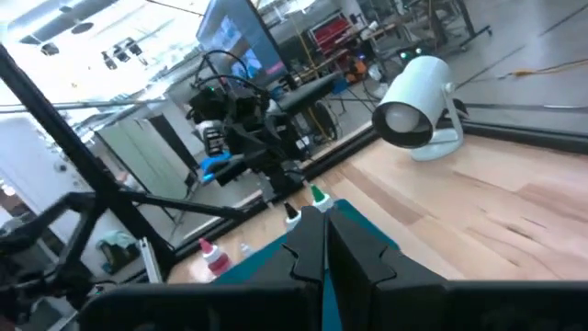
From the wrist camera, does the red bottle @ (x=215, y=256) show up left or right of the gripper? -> left
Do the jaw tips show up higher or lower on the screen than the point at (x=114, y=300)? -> higher
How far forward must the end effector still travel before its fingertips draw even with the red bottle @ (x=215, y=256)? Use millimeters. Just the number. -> 302
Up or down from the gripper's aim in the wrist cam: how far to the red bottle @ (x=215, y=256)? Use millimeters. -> down: 249
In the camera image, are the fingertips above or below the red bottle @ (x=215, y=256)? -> above
